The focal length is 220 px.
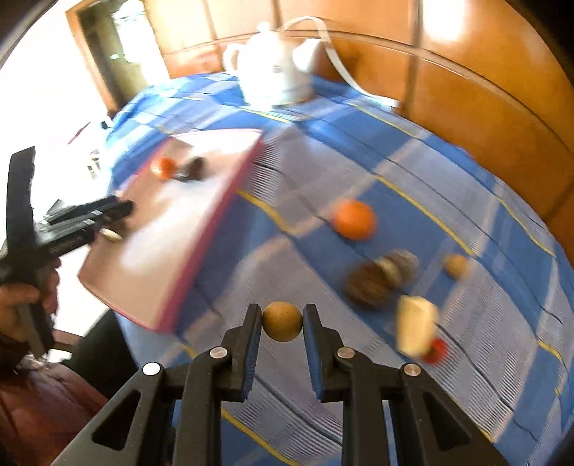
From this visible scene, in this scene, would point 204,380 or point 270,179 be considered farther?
point 270,179

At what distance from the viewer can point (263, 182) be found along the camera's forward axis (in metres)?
0.265

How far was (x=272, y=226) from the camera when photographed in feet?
0.726

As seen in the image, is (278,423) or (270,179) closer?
(278,423)

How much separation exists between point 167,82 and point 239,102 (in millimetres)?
620

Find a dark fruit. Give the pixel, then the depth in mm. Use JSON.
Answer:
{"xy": [367, 287], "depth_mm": 178}

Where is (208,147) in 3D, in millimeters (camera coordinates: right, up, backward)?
(-135, 152, -352)

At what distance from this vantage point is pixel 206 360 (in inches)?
2.65

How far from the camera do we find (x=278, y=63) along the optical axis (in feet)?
1.081

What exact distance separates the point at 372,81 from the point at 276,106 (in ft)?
0.745

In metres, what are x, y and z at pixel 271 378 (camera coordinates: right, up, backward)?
(-0.012, -0.116, -0.151)

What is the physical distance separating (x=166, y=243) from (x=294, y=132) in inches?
9.93

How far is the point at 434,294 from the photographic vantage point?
186 mm

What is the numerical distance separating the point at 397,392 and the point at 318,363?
34 mm

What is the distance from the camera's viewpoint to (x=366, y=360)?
0.069 metres

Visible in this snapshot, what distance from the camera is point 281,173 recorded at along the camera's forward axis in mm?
269

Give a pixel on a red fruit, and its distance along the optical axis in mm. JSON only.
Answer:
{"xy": [436, 351], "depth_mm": 136}

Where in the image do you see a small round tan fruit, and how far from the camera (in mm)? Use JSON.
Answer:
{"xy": [282, 321], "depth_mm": 112}

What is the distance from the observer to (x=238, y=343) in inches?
3.14

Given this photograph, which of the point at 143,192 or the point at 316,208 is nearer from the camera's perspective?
the point at 316,208
